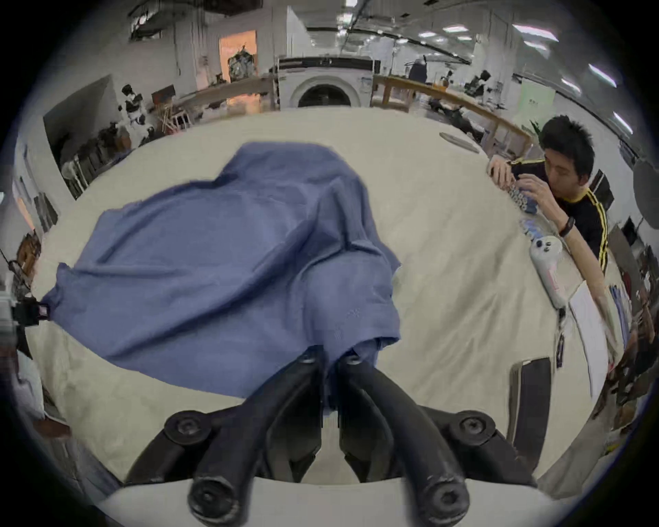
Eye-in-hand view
The spot at pixel (x=422, y=404) and the spot at pixel (x=481, y=271): which one is nearer to the camera?
the spot at pixel (x=422, y=404)
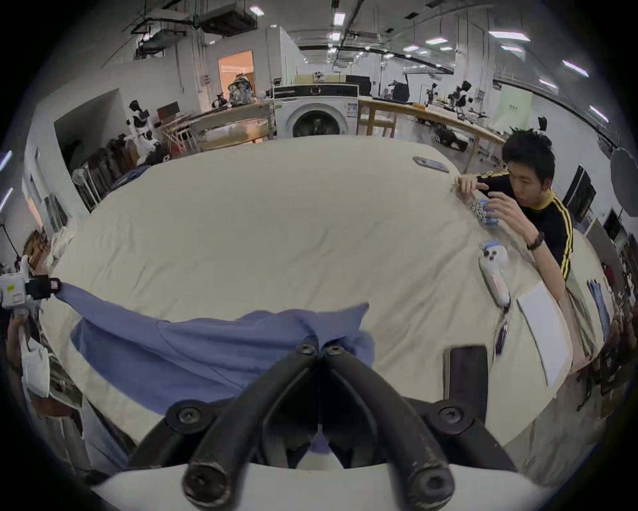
The spot at pixel (x=205, y=181) and the spot at pixel (x=399, y=142): which one is nearer to the camera?
the spot at pixel (x=205, y=181)
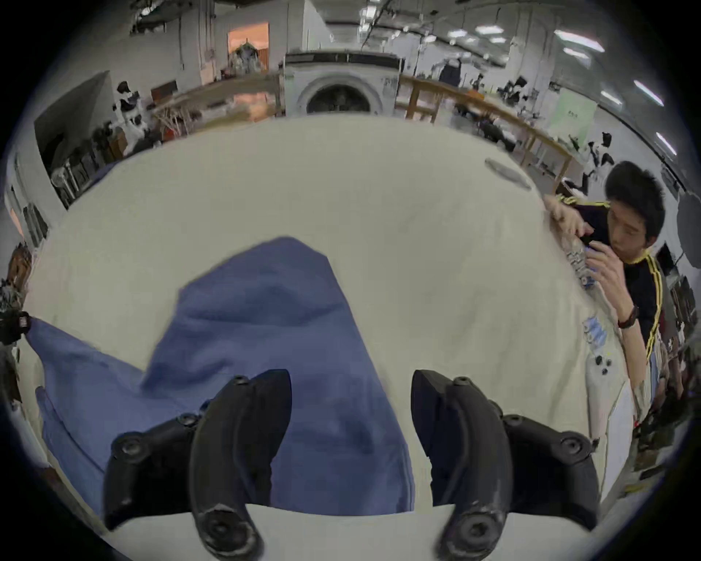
The spot at pixel (x=395, y=208) and the spot at pixel (x=409, y=261): which one is nearer to the camera?
the spot at pixel (x=409, y=261)
